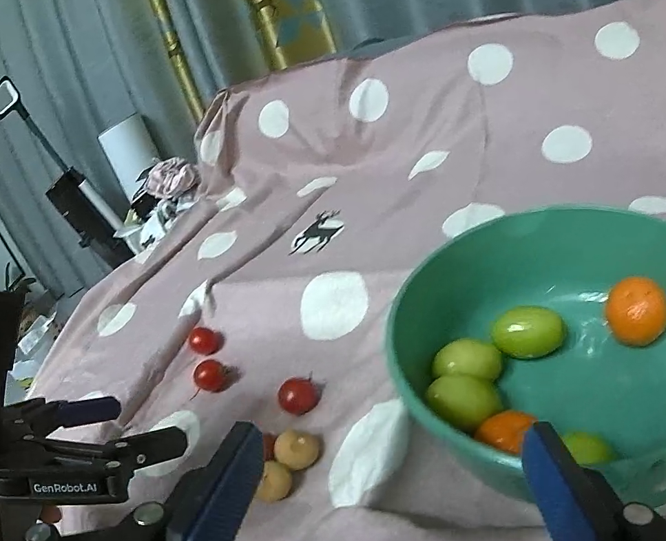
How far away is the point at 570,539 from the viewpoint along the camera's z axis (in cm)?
6.4

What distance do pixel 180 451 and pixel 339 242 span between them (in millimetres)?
321

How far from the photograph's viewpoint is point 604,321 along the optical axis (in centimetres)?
25.2

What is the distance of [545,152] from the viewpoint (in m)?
0.49

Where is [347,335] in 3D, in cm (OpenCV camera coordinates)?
(1.2, 5.5, 35.8)

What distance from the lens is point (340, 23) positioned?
99.5cm

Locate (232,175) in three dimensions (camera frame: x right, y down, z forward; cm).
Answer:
(-19.8, -18.7, 79.8)

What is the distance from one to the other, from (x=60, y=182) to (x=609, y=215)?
1615mm

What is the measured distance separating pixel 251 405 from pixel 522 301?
228 mm

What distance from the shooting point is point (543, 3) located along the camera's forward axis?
77.9cm

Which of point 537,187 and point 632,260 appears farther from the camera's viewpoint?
point 537,187

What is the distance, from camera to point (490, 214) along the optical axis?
43.2 cm

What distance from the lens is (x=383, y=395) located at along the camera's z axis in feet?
0.83

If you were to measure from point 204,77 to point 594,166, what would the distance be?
3.495ft

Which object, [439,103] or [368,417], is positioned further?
[439,103]

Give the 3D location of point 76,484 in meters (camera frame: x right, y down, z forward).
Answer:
(-0.123, 0.091, 0.150)

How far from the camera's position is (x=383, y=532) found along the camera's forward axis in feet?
0.53

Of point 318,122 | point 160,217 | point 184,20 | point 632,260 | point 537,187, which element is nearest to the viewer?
point 632,260

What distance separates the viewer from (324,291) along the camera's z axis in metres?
0.39

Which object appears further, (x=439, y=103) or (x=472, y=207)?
(x=439, y=103)

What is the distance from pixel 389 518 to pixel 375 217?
1.298ft

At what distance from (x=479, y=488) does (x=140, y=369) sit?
328mm

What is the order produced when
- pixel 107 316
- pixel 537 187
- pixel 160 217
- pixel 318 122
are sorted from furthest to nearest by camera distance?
pixel 160 217 → pixel 318 122 → pixel 107 316 → pixel 537 187
